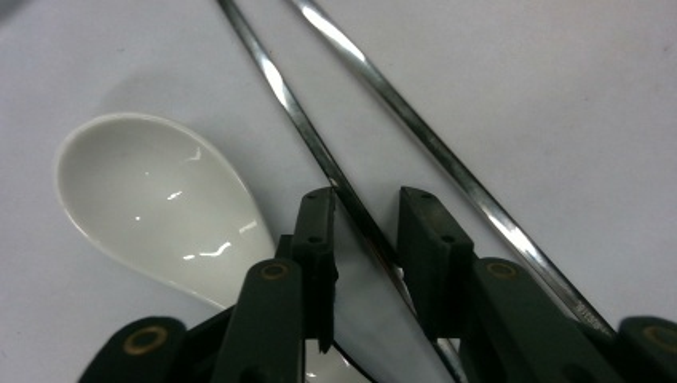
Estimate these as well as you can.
Relative to the camera, the spot at pixel (x=248, y=158) sits at a depth of 11 cm.
Relative to the camera, the spot at pixel (x=605, y=241) sits at a depth of 11 cm.
Relative to the camera, the white spoon near (x=150, y=205) sits at a depth of 9 cm.
Relative to the camera, the spot at pixel (x=126, y=300) sits at a depth of 11 cm.
Relative to the camera, the spot at pixel (x=104, y=24) sits at a depth of 10 cm.
Relative to the camera, the spot at pixel (x=344, y=31) sits at a depth of 10 cm.
From the white spoon near (x=150, y=205) to the spot at pixel (x=605, y=241) it is 14 cm.
The spot at pixel (x=390, y=19) has a depth from the camera of 10 cm.
